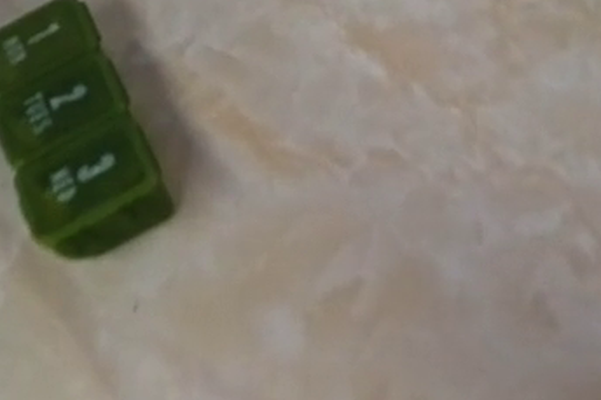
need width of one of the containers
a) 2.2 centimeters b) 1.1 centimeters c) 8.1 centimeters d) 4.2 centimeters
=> d
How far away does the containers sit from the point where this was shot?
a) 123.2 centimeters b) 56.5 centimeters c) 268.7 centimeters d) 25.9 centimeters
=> d
